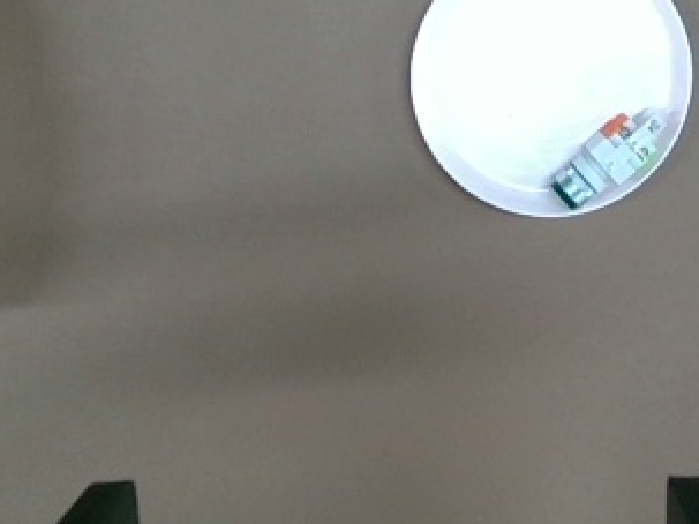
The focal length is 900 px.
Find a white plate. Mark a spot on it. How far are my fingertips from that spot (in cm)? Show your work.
Where the fingertips would meet: pixel (403, 492), depth: about 16.4 cm
White plate: pixel (515, 51), depth: about 59.8 cm
Ahead = object depth - fingertip depth = 59.8 - 16.4 = 43.4 cm
Right of the fingertips: about 4.6 cm
Down from the fingertips: about -13.7 cm
Straight-line distance = sqrt(ahead^2 + right^2 + down^2) = sqrt(43.4^2 + 4.6^2 + (-13.7)^2) = 45.7 cm
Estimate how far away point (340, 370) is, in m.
0.641
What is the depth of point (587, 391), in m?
0.640
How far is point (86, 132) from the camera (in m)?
0.617
